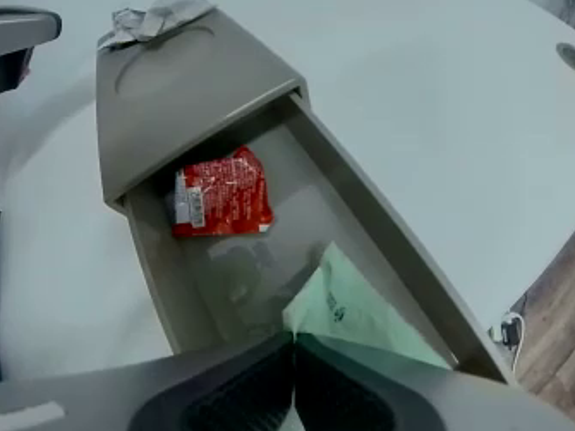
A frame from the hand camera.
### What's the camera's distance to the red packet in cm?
15.3

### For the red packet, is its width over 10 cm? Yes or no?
no

